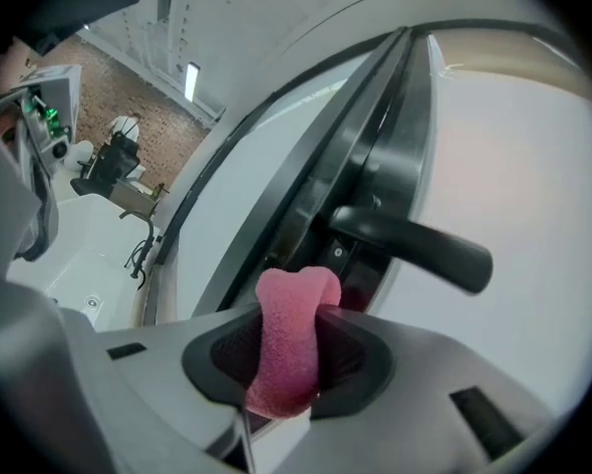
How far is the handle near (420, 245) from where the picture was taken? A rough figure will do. Roughly 0.06 m
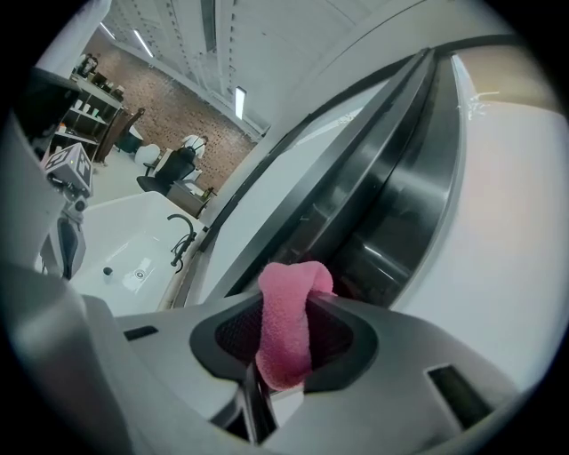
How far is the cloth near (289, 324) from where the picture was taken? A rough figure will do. Roughly 0.09 m
